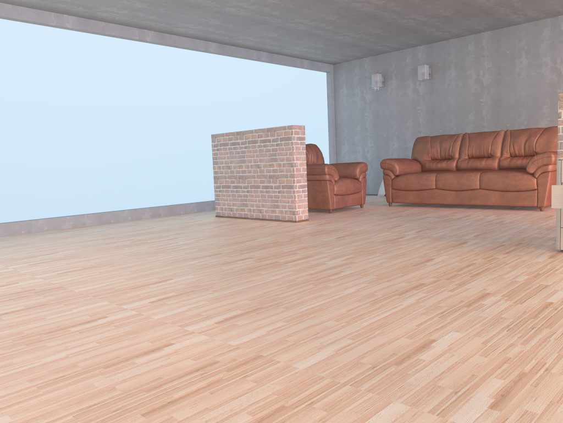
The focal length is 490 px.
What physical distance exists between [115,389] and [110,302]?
104cm

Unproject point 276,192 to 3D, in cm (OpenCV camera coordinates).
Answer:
(-6, -21, 552)

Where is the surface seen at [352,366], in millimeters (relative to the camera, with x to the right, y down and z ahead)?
(226, 491, 1547)

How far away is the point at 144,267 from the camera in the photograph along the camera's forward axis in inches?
128

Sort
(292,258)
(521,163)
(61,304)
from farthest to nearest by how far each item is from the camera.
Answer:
(521,163)
(292,258)
(61,304)

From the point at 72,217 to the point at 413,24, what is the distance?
5.12 m

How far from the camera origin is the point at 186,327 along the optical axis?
1998mm

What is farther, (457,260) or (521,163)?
(521,163)

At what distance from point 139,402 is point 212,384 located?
213 millimetres

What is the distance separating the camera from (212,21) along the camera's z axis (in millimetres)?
6145

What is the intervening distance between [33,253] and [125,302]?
206 centimetres

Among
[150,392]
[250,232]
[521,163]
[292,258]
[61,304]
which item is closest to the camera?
[150,392]

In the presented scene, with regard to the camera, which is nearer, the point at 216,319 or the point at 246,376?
the point at 246,376

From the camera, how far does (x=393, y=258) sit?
10.5ft

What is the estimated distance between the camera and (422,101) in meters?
8.08

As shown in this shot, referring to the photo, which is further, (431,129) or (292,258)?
(431,129)

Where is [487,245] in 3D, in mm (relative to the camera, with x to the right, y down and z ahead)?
(1489, 244, 3516)

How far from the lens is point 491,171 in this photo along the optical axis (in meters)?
5.84

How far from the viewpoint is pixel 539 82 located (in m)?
6.85

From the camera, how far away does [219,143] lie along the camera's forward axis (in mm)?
6125

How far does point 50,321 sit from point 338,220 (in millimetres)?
3680

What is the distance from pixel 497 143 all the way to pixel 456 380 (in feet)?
18.4

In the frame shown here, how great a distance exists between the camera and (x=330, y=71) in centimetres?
920
